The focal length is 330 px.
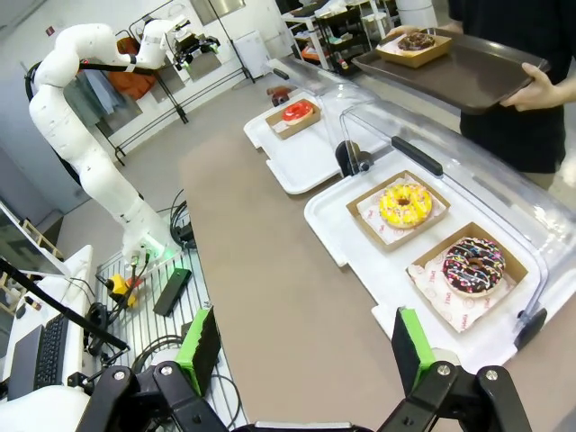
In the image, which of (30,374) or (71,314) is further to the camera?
(30,374)

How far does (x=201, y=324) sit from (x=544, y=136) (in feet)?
2.284

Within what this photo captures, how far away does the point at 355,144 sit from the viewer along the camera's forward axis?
63.0cm

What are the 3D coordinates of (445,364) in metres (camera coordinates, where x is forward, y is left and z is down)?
(0.092, -0.052, 0.047)

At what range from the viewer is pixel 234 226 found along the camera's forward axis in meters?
0.740

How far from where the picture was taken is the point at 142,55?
935mm

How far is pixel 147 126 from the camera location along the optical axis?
3.772 meters

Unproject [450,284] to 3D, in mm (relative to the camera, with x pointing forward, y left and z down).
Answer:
(420, -231, 88)

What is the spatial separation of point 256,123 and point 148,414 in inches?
39.14

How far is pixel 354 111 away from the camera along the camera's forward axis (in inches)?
20.78

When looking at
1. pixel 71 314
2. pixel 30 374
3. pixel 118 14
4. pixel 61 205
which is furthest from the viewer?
pixel 61 205

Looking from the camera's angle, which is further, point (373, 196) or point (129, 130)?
point (129, 130)

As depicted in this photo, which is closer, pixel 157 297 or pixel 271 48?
pixel 157 297

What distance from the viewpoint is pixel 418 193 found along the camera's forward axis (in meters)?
0.548

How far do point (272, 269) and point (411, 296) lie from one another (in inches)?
10.52

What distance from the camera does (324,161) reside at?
759mm

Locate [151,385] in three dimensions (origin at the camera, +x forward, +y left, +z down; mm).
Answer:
(89, 44, 52)

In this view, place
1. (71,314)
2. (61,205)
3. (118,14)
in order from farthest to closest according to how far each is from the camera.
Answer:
(61,205) > (118,14) > (71,314)

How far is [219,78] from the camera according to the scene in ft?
12.293

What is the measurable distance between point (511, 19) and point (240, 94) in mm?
3441

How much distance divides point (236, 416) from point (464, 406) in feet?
1.995

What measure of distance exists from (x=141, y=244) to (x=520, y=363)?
100.2cm

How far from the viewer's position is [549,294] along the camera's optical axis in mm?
350
